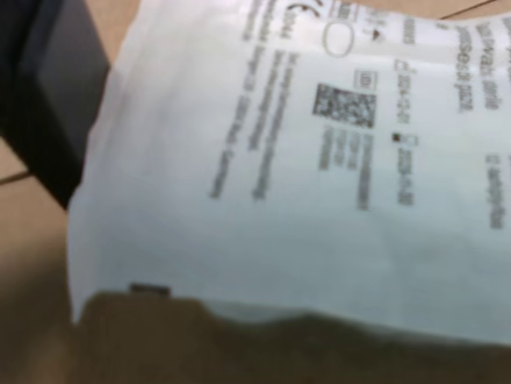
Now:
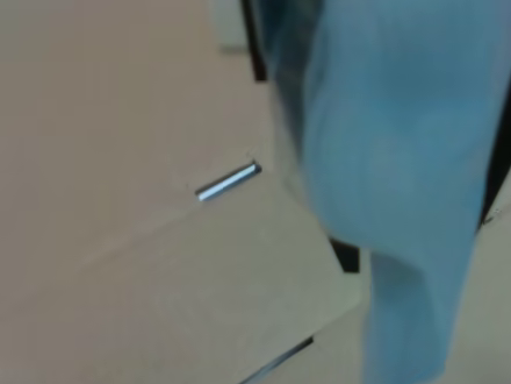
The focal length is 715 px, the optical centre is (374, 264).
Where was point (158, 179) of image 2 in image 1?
out of view
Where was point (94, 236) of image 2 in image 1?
out of view
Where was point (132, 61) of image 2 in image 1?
out of view
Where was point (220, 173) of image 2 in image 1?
out of view
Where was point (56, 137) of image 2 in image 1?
out of view
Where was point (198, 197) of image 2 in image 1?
out of view
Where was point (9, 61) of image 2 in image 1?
out of view
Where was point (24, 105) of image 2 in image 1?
out of view
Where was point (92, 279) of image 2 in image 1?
out of view
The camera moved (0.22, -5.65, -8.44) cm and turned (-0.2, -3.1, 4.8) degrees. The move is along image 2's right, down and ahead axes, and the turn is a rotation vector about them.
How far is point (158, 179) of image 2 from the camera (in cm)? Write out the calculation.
Same point in image 1: out of view, so can't triangulate
Depth ≈ 28.0 cm
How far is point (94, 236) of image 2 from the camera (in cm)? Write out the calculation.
Same point in image 1: out of view, so can't triangulate
Depth ≈ 26.1 cm
